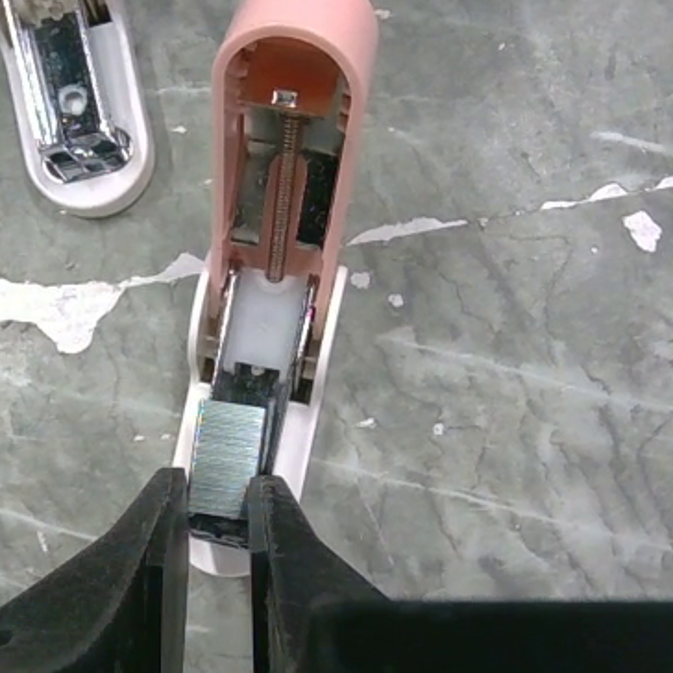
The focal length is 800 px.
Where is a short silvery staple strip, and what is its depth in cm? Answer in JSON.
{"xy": [228, 453], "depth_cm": 15.7}
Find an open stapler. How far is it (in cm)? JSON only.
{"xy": [293, 63], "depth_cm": 11.1}
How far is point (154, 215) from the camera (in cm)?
17.7
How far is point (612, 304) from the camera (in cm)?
16.9
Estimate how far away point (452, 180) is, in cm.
17.2
